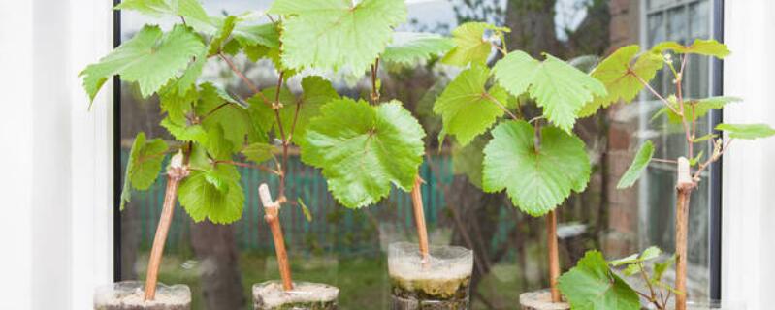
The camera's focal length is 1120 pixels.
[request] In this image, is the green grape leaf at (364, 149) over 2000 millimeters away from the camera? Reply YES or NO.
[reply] NO.
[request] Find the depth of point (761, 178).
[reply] I'd say 126.1 centimeters.
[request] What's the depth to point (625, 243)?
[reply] About 130.9 centimeters.
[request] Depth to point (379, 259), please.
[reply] Roughly 132.6 centimeters from the viewpoint.
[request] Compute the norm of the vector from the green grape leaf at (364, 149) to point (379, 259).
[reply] I get 27.3 centimeters.
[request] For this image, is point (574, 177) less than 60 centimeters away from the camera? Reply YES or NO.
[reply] NO.
